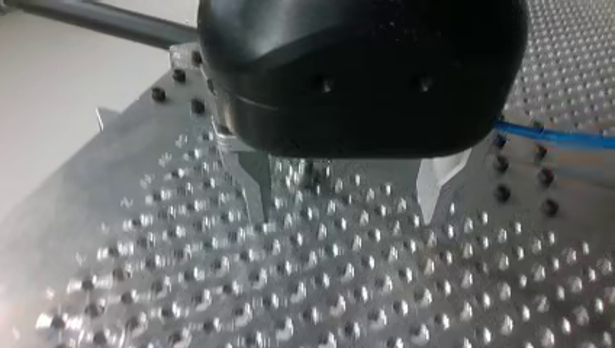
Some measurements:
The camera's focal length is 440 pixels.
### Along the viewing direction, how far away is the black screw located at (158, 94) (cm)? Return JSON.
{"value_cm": 31.0}

